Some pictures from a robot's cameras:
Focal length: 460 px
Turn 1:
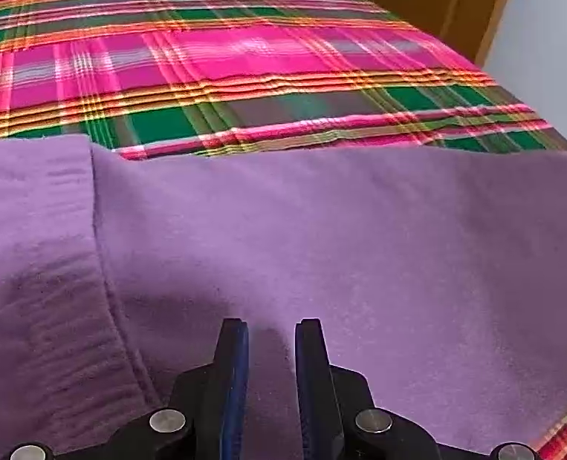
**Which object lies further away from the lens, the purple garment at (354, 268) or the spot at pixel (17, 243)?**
the purple garment at (354, 268)

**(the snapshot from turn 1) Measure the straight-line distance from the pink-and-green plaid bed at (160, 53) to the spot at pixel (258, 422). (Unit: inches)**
11.8 inches

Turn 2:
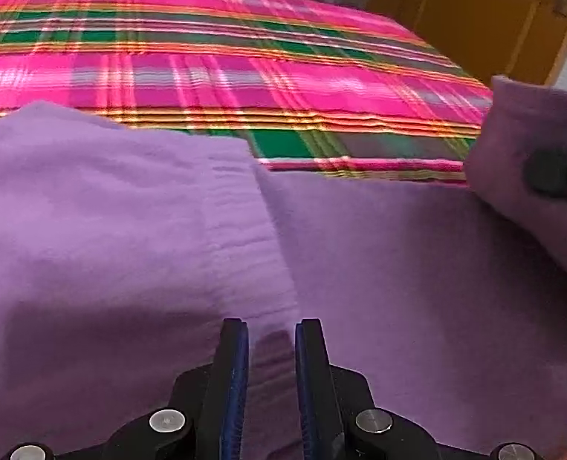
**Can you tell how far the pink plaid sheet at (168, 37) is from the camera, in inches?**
16.2 inches

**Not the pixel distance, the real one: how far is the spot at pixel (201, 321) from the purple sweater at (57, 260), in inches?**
2.2 inches

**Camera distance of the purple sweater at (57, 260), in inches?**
5.7 inches

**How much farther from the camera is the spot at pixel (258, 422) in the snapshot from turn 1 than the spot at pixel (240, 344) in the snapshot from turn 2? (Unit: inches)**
0.9 inches

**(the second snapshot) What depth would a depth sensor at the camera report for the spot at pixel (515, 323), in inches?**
7.3 inches

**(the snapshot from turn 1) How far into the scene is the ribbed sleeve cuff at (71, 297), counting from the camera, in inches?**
5.0 inches

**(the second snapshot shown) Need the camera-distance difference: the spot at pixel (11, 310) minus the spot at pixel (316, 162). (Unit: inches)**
-6.7 inches

